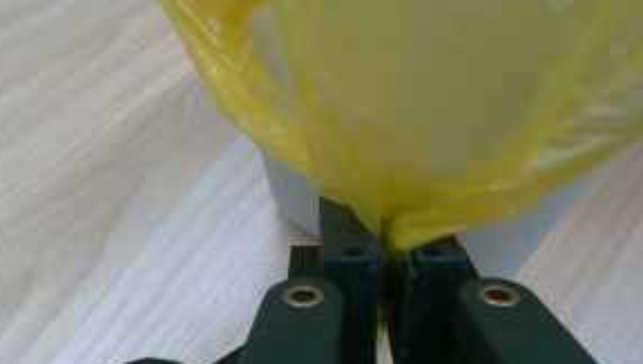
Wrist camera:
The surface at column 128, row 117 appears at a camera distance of 0.238m.
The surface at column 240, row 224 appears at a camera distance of 0.199m.
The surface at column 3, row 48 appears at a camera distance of 0.274m.
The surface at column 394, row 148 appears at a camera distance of 0.096m.
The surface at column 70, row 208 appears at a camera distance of 0.206m.
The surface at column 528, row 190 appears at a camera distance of 0.096m.
